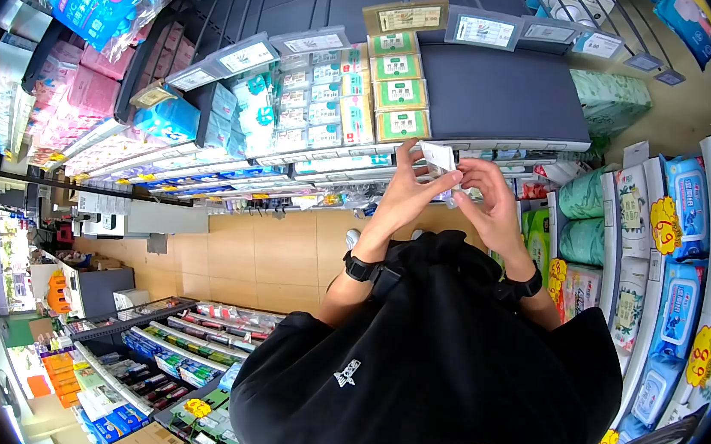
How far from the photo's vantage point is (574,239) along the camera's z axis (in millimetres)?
606

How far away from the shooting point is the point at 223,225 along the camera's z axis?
72.19 inches

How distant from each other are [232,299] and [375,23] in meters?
2.029

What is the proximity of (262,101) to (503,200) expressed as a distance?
0.558 meters

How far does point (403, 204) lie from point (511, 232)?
160mm

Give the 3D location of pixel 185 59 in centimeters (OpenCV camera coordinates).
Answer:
(-41.5, -38.7, 45.3)

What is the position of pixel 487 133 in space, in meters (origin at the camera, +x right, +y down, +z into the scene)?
(0.317, -0.209, 0.553)

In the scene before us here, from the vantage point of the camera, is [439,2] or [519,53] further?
[519,53]

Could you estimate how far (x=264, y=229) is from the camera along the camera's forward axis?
176.9cm

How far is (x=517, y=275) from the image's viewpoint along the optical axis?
0.341 metres

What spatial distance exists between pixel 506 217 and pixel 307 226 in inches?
60.05

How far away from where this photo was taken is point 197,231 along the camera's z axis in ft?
6.221

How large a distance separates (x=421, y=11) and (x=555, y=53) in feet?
2.135

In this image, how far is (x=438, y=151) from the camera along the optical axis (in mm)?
381

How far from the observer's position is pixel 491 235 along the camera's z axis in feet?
1.078

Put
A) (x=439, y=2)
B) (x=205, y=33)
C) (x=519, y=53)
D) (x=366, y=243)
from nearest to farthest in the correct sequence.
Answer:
1. (x=439, y=2)
2. (x=366, y=243)
3. (x=205, y=33)
4. (x=519, y=53)

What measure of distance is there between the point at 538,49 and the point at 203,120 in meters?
0.875

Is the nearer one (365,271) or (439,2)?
(439,2)

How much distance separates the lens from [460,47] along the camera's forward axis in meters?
0.526

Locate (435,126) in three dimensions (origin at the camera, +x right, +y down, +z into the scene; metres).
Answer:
(0.179, -0.213, 0.549)

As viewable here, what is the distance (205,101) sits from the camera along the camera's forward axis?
46.6 centimetres

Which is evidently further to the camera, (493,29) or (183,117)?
(183,117)

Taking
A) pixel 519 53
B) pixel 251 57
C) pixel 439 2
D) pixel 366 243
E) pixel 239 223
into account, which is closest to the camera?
pixel 439 2
